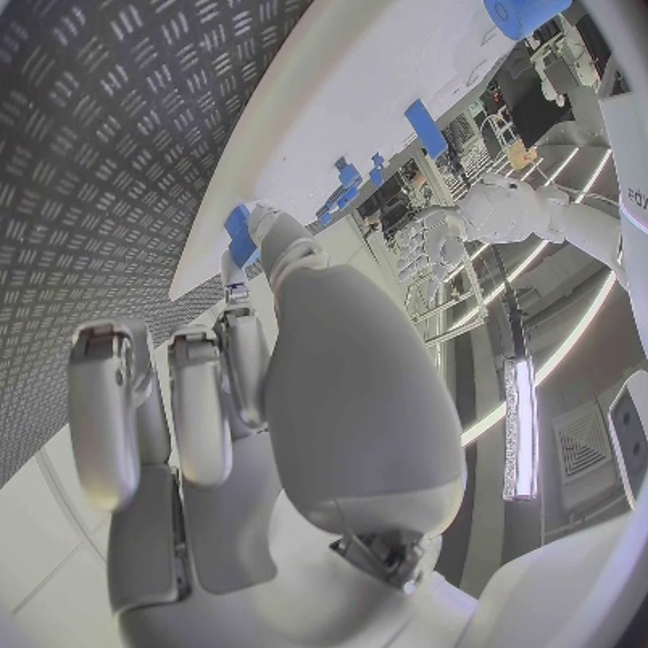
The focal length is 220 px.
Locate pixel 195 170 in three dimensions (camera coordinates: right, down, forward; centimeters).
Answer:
(-5.2, -5.1, 6.9)

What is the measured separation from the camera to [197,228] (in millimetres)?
98

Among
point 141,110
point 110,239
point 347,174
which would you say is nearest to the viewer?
point 141,110

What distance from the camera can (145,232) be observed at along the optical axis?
2.84 inches

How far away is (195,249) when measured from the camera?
0.112 m

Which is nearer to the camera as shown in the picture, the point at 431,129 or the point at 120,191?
the point at 120,191

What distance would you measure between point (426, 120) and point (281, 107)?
0.127 m

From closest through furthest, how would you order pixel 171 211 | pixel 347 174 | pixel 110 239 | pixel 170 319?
pixel 110 239 → pixel 171 211 → pixel 347 174 → pixel 170 319

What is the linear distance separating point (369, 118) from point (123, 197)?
0.132 metres

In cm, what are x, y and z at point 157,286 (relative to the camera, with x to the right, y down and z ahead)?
(-11.3, -1.9, 11.8)

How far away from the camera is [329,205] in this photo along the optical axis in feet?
0.914

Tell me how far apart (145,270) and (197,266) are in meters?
0.046

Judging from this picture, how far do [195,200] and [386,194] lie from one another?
1.873 meters

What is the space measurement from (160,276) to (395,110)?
182 mm

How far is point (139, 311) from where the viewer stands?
12.1cm

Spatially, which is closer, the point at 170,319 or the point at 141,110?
the point at 141,110

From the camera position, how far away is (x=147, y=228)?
71 mm

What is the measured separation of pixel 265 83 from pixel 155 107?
3.8cm

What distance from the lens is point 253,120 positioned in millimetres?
63

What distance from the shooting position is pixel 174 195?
0.231 ft

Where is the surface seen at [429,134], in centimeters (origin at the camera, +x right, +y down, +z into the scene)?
(8.3, -10.9, 12.8)

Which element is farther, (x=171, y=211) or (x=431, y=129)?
(x=431, y=129)

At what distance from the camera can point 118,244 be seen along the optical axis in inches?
2.42
